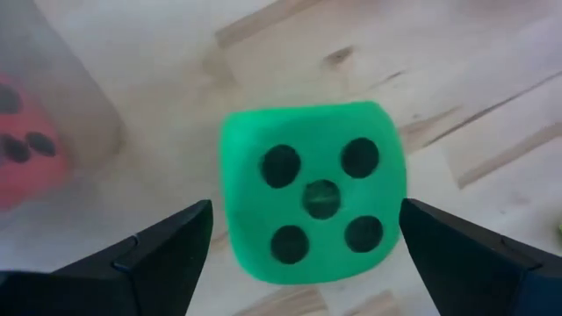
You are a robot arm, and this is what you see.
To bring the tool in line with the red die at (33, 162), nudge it left.
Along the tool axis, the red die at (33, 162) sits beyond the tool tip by 3.5 centimetres.
